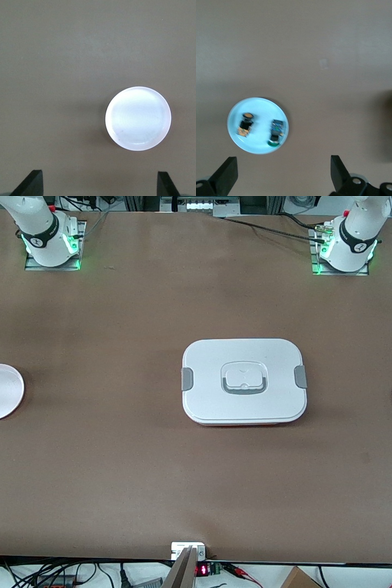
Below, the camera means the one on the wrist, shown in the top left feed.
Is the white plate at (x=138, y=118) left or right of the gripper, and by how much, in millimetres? 84mm to the right
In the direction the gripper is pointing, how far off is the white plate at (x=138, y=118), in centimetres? 40.3cm
